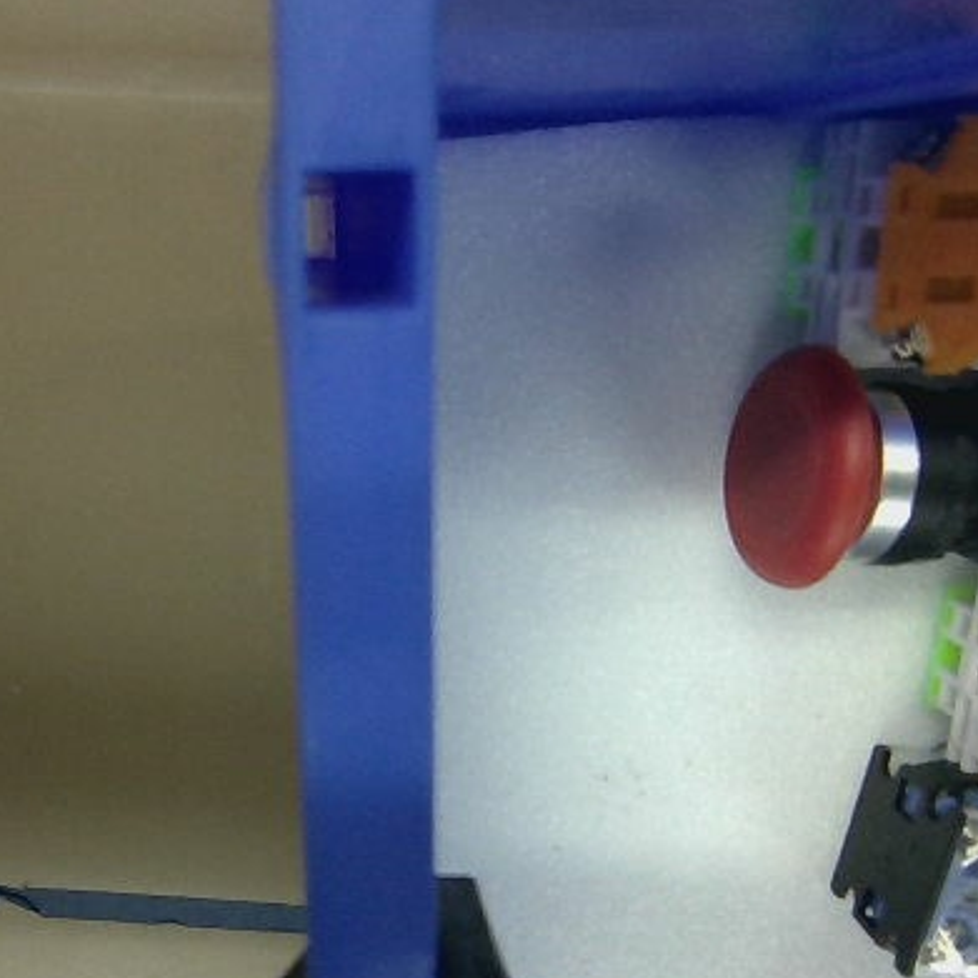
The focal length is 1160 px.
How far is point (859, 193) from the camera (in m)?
0.205
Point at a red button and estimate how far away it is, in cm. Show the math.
Pixel: (804, 436)
Edges: (801, 348), (801, 586)
Span in pixels = 586 − 348 = 238 px
Actual span ≈ 4.3 cm
Depth = focal length × actual span / span in pixels = 1160 × 4.3 / 238 = 21.0 cm
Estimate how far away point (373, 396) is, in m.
0.085
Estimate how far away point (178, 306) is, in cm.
30.4
